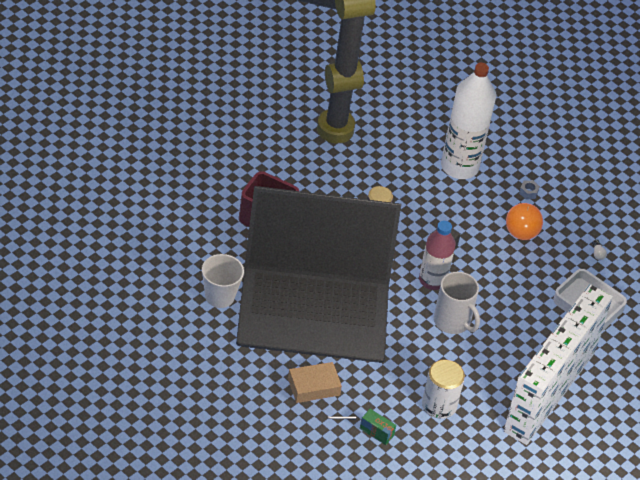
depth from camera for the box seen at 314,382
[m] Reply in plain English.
Measured from the camera, the box seen at 314,382 is 4.87 m away.
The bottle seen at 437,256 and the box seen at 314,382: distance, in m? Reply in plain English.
The bottle seen at 437,256 and the box seen at 314,382 are 0.40 m apart.
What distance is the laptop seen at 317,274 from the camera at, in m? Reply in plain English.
The laptop seen at 317,274 has a depth from the camera of 5.08 m.
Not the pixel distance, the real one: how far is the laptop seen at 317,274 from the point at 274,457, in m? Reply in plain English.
Between the laptop seen at 317,274 and the point at 274,457, the distance is 0.48 m.
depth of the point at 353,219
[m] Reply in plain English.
In this image, the depth of the point at 353,219 is roughly 5.02 m.
